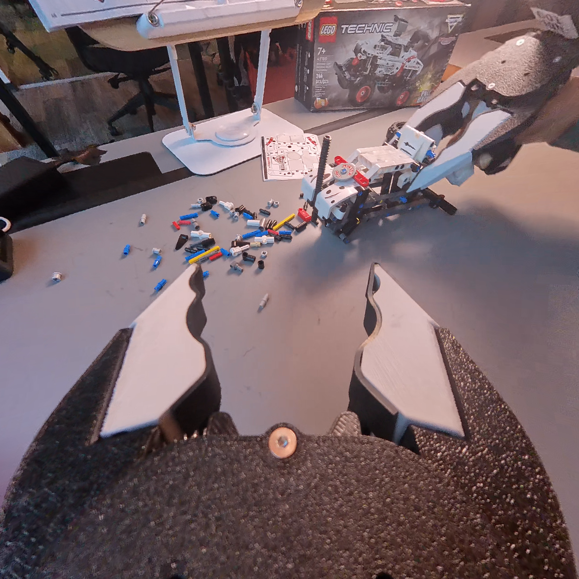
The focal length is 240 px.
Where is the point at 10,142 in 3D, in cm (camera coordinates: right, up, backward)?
(-194.0, 102.2, -168.9)

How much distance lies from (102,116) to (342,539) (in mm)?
2977

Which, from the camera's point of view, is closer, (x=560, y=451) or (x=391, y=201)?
(x=560, y=451)

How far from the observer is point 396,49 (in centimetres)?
44.0

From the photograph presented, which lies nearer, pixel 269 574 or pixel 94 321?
pixel 269 574

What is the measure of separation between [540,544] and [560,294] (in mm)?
331

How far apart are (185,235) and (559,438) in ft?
1.318

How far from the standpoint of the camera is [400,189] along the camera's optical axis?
28.3 cm

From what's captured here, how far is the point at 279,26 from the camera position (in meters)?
0.339

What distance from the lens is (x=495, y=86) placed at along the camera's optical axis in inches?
9.25

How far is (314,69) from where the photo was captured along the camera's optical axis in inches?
17.87

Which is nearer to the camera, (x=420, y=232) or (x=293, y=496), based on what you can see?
(x=293, y=496)

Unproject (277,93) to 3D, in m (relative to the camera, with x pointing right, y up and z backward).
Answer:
(-0.101, 1.625, -2.018)

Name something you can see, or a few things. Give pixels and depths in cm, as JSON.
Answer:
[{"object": "half-built truck", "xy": [360, 188], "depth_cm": 24.4}, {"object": "black ribbed rod", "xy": [320, 178], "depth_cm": 24.2}]

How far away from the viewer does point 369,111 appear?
0.513 m

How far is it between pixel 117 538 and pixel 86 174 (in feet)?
1.665

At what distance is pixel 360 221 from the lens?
1.047ft

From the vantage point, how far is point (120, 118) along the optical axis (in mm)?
2023
